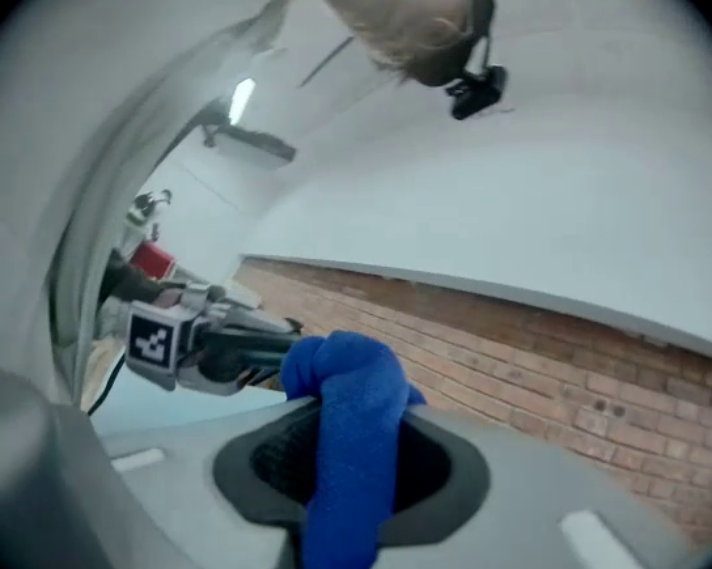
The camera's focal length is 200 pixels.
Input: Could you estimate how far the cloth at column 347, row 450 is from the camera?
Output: 0.068 meters
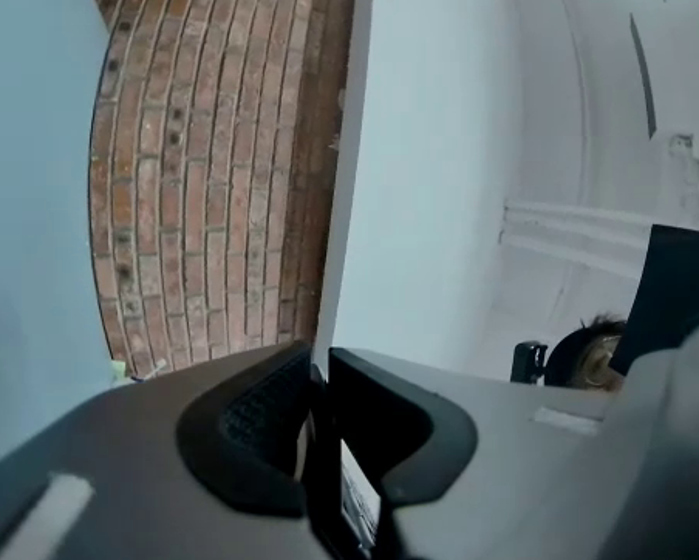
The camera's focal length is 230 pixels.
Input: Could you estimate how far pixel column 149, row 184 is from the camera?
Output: 0.402 meters
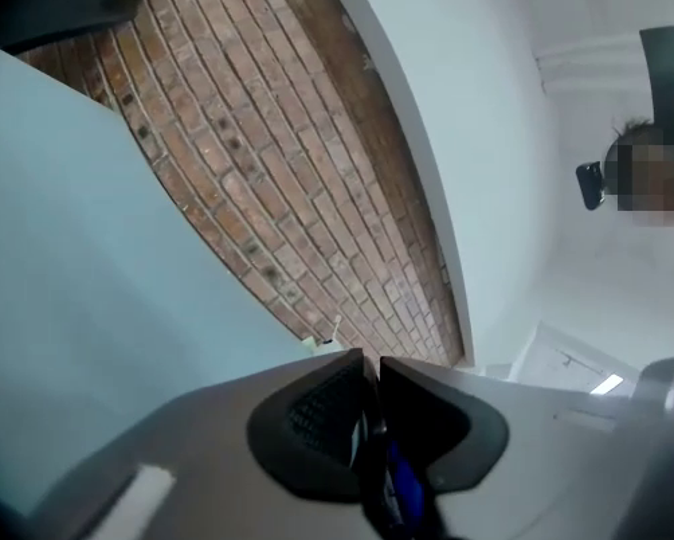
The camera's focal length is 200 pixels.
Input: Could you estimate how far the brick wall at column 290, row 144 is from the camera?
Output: 0.494 meters
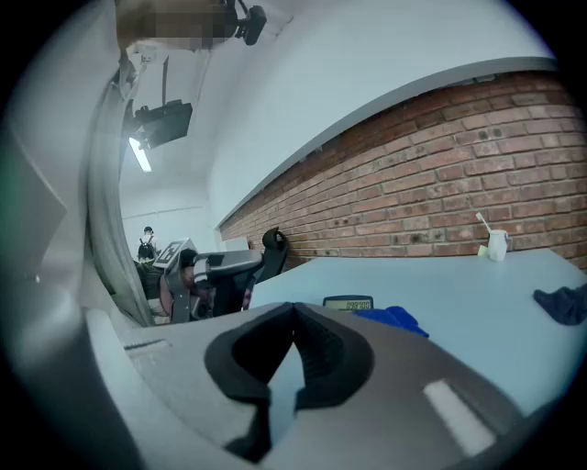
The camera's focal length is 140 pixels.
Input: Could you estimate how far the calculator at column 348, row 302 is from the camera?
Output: 0.290 meters
